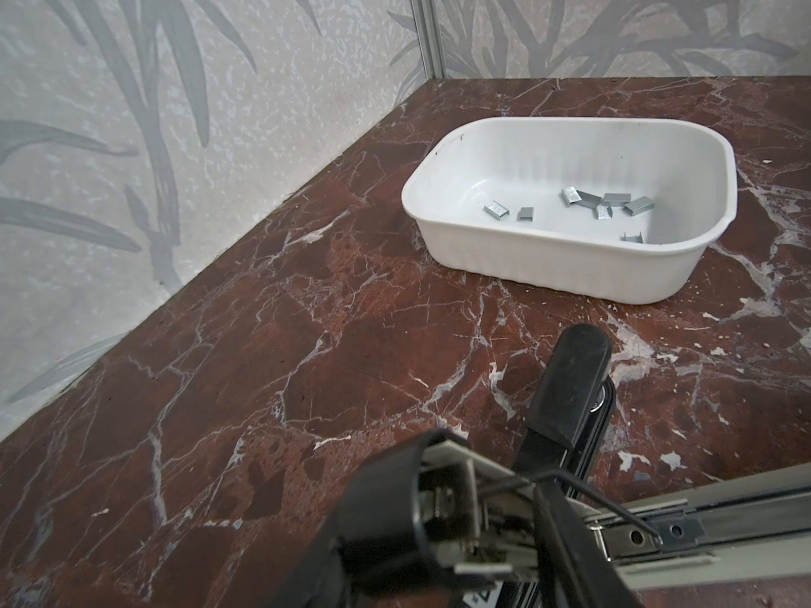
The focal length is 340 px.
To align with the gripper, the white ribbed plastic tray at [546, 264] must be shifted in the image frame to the left.
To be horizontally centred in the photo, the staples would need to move left.
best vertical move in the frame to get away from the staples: down
